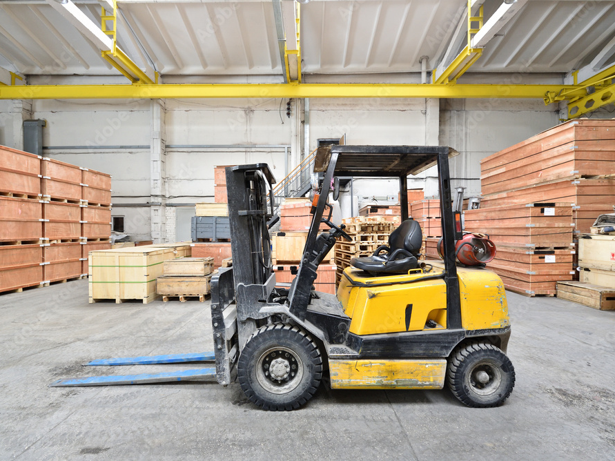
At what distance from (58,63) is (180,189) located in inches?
300

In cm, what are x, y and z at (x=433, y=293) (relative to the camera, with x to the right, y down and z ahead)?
(115, 58, 274)

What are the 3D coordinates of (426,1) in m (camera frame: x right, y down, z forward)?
(4.29, -8.30, 10.82)

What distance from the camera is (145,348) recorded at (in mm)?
4196

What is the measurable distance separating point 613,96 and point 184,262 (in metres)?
15.6

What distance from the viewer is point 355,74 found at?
14293 millimetres

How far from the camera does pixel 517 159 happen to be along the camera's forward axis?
9.44 metres

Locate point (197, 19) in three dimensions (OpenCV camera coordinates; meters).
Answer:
(-4.26, -8.18, 11.60)

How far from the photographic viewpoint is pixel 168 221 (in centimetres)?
1450

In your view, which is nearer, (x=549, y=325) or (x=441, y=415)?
(x=441, y=415)

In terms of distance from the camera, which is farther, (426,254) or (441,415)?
(426,254)

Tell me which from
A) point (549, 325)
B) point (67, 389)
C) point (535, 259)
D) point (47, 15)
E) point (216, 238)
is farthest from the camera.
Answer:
point (47, 15)

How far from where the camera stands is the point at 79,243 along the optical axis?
10.0 m

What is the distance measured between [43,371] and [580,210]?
11470 mm

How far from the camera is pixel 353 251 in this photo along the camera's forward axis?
7669 mm

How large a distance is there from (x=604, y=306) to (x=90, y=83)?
66.1ft

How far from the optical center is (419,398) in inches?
116

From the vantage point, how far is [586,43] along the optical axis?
12.4 m

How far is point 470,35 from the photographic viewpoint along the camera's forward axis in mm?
9609

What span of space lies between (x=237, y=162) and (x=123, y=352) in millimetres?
11430

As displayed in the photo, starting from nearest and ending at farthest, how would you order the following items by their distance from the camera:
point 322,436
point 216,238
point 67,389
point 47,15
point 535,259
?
point 322,436
point 67,389
point 535,259
point 216,238
point 47,15

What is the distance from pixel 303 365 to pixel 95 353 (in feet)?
10.4

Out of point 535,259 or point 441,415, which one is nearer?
point 441,415
